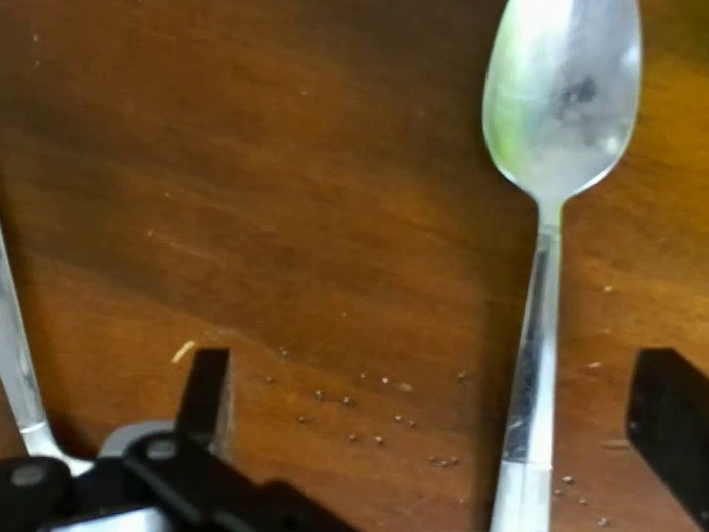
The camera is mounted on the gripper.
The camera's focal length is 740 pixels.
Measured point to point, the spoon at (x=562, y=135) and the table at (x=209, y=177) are 3.2 inches apart.
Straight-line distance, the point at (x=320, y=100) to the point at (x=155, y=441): 3.8 inches.
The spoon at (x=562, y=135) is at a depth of 6.6 inches.
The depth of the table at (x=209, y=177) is 7.0 inches.
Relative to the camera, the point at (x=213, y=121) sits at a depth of 7.0 inches.
